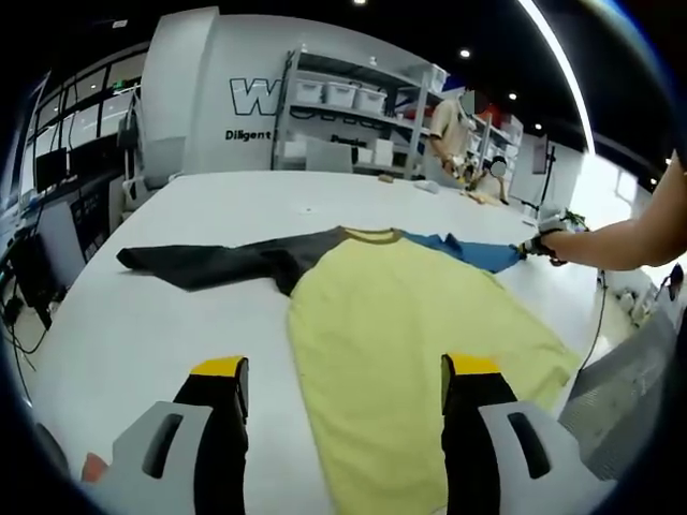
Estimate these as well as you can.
Q1. Need the camera-distance difference: the spot at (467, 123) minus the spot at (481, 372). Measure in cm. Return JSON.
A1. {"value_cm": 122.1}

Q2. Measure how far the spot at (481, 372) and the spot at (220, 271) are from each other. Measure in cm. Return JSON.
A2. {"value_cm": 27.2}

Q3. Distance, the spot at (467, 123) to the spot at (353, 104)? Measure in cm. Return JSON.
A3. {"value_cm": 118.8}

Q4. What's the straight distance from the spot at (535, 337) over to the spot at (391, 145)? Measure in cm. Return JSON.
A4. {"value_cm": 255.3}

Q5. Between the spot at (391, 145) and the spot at (220, 271), what's closest to the camera? Return JSON.
A5. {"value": "spot at (220, 271)"}

Q6. Please tell me the depth of the spot at (353, 104) as seen from the camera. Measure in cm. Return JSON.
A6. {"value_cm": 194.2}

